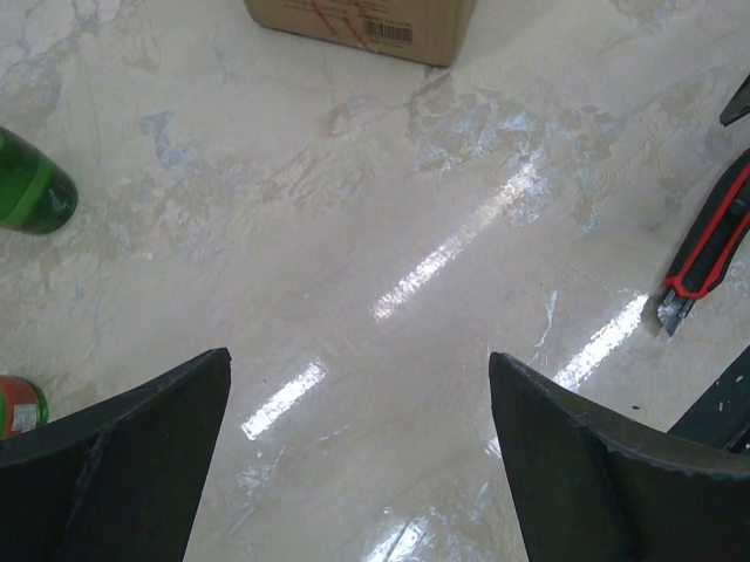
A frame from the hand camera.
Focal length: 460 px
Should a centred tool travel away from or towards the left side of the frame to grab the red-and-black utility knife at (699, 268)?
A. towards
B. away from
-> B
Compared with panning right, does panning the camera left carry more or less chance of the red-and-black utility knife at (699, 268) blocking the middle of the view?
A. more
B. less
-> B
